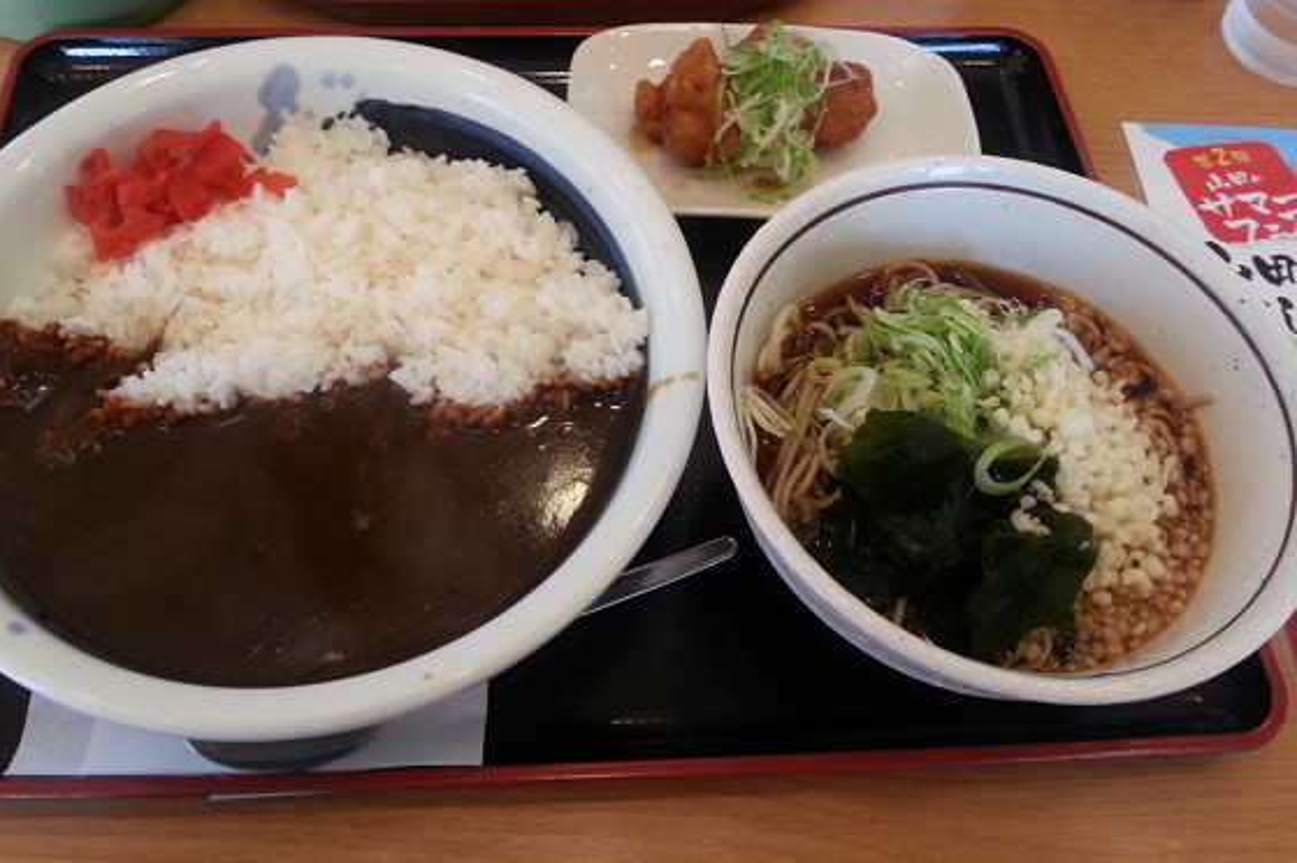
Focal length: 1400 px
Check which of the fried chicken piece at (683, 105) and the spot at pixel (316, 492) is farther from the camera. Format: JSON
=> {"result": "fried chicken piece at (683, 105)"}
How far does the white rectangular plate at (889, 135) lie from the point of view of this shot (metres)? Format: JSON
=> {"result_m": 0.557}
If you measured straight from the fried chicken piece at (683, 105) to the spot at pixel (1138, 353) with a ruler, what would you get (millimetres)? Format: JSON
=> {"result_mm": 186}
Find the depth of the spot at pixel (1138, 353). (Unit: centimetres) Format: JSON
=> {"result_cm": 43.7}
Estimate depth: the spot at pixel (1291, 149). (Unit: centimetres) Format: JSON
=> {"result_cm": 56.8}
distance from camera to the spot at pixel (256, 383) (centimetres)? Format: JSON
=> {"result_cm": 44.7}
